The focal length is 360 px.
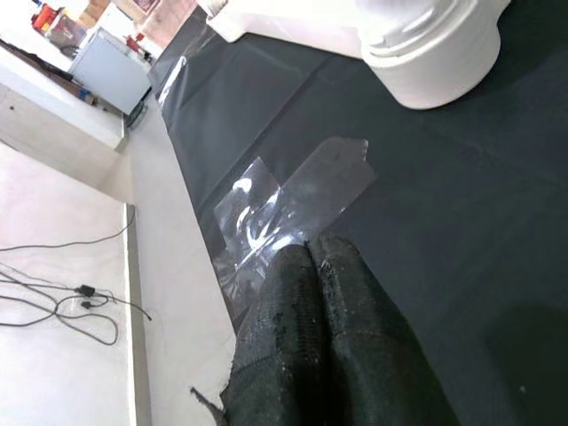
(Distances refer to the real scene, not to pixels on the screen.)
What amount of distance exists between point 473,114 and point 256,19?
25.5 cm

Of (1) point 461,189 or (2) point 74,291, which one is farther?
(2) point 74,291

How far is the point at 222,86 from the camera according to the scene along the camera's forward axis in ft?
1.22

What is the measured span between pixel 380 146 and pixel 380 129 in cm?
1.2

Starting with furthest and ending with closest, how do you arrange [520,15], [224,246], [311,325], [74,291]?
[74,291]
[224,246]
[520,15]
[311,325]

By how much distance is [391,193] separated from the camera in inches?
6.59

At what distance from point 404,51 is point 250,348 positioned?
13.9 cm

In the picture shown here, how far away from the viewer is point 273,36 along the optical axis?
33.7cm

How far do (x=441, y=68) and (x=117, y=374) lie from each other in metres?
1.30

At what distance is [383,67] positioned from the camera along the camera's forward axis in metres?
0.16

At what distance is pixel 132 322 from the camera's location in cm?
132.8

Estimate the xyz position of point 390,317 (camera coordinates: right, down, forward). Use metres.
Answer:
(0.019, 0.019, 0.064)

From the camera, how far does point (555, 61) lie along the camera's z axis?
0.14 metres

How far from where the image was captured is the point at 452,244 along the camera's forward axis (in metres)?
0.14

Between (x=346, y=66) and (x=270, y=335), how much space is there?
0.22 m

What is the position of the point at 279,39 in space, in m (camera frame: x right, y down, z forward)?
(-0.006, -0.164, 0.335)

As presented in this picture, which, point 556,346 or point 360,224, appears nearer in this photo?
point 556,346

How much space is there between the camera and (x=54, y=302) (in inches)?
46.62

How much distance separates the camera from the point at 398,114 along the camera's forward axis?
0.19 meters

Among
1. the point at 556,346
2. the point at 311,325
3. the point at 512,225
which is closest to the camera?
the point at 311,325

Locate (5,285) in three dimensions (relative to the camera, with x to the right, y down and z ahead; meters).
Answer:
(-0.872, 0.223, 1.115)

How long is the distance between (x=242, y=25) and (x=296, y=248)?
1.185 ft

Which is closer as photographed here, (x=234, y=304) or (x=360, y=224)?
(x=360, y=224)
